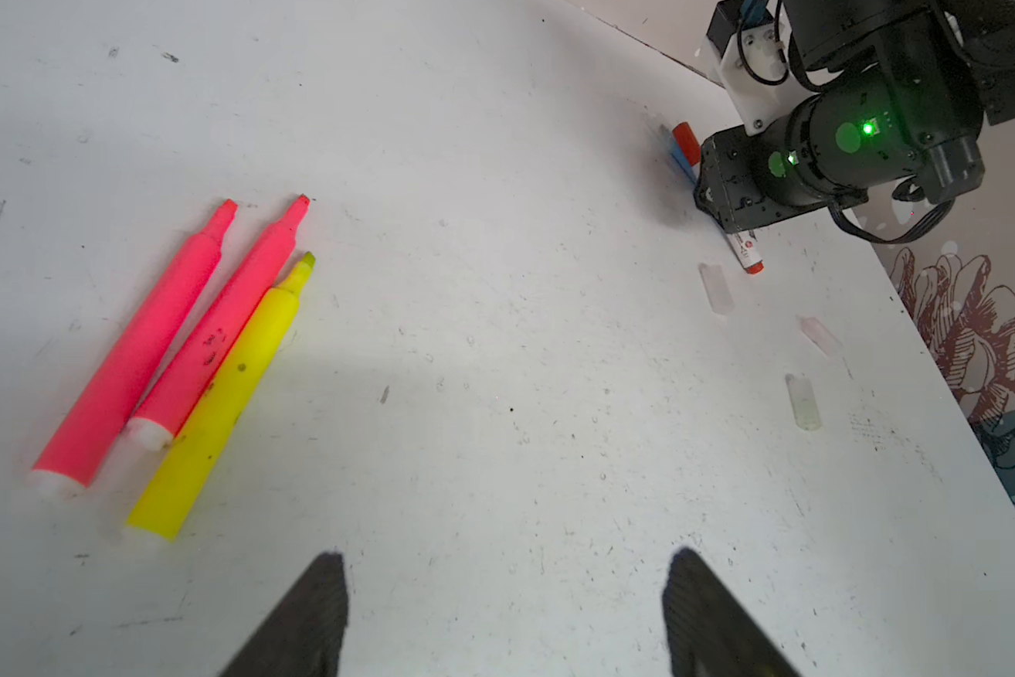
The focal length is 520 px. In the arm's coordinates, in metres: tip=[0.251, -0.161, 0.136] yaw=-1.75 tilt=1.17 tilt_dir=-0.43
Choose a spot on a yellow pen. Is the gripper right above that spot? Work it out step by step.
Yellow pen: at (226, 400)
Spot straight below the gripper: (309, 632)
Gap right in the picture ≈ -0.048 m
Gap up in the picture ≈ 0.064 m
Picture right, in the arm's axes = (cos(yaw), sin(yaw)) = (cos(-1.75), sin(-1.75)) = (-0.178, -0.984)
Picture up, in the arm's axes = (-sin(yaw), cos(yaw)) = (0.984, -0.178)
Move = gap right * picture right + gap up * picture up = -0.048 * (-0.178, -0.984) + 0.064 * (0.984, -0.178) = (0.072, 0.036) m
Target = tip + move = (0.251, -0.161) + (0.072, 0.036) = (0.323, -0.125) m
Length of the move = sqrt(0.072^2 + 0.036^2) = 0.080 m
Lined up (within 0.02 m)? 0.080 >= 0.02, so no
